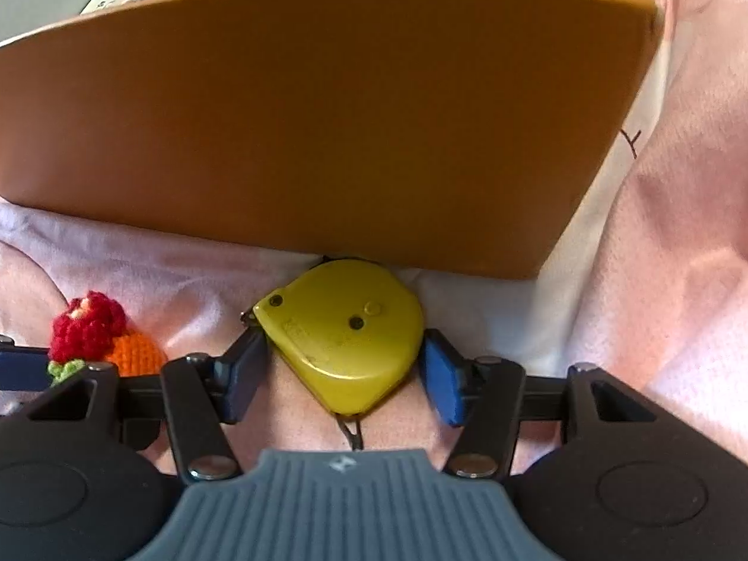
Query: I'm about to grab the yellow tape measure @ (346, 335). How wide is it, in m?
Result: 0.046
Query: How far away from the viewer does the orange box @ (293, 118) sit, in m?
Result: 0.089
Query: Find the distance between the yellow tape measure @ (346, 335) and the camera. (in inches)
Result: 5.3
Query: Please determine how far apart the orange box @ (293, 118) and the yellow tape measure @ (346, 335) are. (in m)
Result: 0.073
